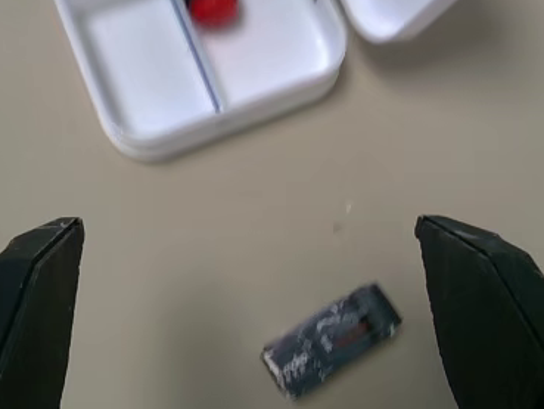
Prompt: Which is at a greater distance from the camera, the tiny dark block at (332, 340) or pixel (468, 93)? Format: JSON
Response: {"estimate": "pixel (468, 93)"}

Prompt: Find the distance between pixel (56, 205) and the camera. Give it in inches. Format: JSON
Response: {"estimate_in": 8}

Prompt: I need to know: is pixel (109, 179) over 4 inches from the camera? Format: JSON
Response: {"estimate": true}

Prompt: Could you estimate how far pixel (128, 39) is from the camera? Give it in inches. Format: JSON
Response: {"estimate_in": 8}

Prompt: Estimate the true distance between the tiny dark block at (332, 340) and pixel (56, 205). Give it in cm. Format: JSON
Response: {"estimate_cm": 10}

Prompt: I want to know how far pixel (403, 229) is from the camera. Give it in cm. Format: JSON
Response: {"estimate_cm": 20}

